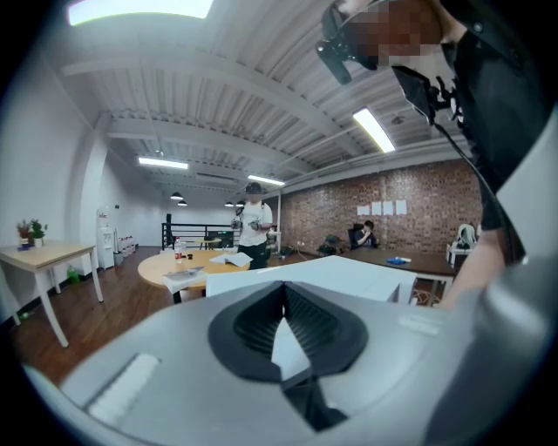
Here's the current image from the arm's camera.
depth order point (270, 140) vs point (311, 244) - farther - Point (311, 244).
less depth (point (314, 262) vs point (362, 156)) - Point (314, 262).
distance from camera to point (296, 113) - 153 centimeters.
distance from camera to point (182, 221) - 432 centimeters.
